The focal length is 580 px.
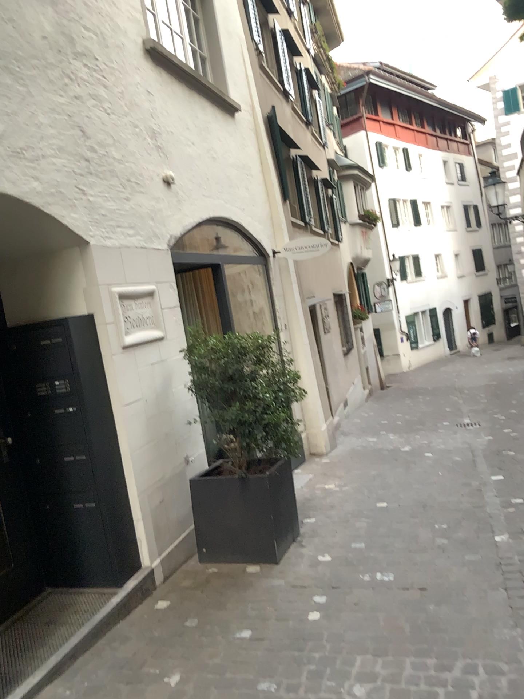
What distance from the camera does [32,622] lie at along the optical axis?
3.32 m

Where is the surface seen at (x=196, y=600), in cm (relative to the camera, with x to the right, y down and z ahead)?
(-40, 153, 352)

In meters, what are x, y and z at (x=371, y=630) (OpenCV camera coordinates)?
(0.54, 1.42, 2.92)

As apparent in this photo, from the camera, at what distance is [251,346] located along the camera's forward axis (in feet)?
13.4

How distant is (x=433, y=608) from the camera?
10.0ft

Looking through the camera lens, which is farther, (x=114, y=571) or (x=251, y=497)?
(x=251, y=497)

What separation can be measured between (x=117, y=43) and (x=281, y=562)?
3914 mm

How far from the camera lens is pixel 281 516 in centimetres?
418

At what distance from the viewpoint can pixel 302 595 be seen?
3.41m

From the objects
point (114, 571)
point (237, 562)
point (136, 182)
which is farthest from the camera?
point (136, 182)

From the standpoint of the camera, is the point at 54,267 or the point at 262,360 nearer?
the point at 54,267

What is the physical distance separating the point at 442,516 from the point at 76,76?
404cm

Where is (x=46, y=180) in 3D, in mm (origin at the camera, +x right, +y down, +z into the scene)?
(-1232, -951, 3307)

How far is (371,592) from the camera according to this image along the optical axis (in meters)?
3.33

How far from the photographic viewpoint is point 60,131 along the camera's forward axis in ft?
11.4

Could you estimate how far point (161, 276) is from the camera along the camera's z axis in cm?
450

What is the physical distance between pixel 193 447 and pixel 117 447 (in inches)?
41.9

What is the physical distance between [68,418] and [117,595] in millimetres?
1103

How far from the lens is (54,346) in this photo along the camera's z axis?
11.6ft

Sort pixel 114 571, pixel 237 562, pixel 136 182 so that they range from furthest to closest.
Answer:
pixel 136 182 > pixel 237 562 > pixel 114 571

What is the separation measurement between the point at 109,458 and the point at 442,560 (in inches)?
86.5

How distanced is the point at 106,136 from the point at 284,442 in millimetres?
2427
